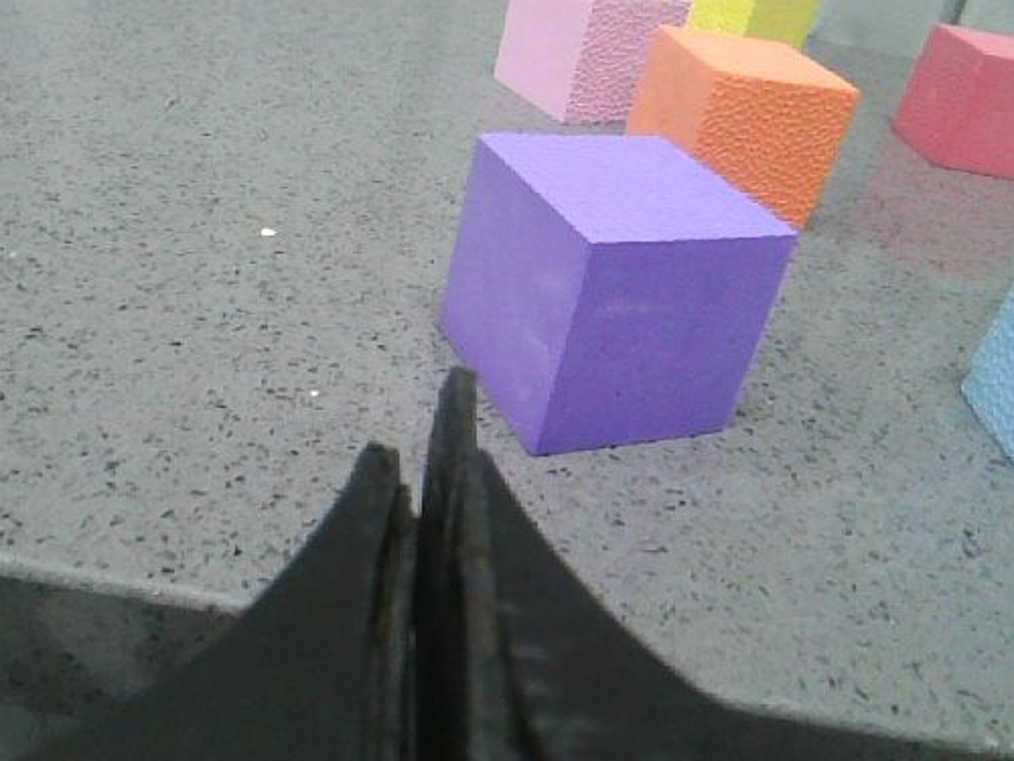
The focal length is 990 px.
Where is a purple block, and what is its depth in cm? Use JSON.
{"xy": [617, 272], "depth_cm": 22.1}
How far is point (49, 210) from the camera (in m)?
0.306
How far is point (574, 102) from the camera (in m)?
0.468
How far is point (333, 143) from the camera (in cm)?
39.7
